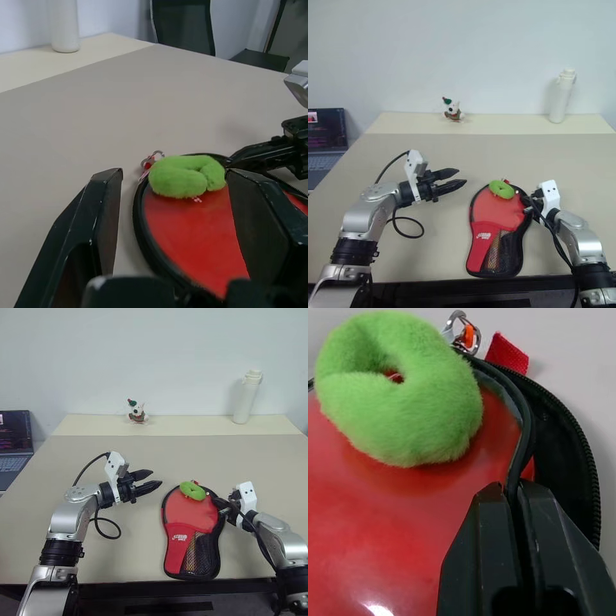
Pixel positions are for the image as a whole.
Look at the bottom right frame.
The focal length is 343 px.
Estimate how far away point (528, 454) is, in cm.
10.3
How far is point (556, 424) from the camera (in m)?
0.12
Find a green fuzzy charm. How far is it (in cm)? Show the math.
Pixel: (397, 388)
Edges: (349, 437), (449, 345)
Size in pixels = √((449 − 349)² + (437 − 345)²) = 136 px
Real size ≈ 4.7 cm
Depth = focal length × real size ÷ size in pixels = 343 × 4.7 ÷ 136 = 11.9 cm
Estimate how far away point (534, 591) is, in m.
0.06
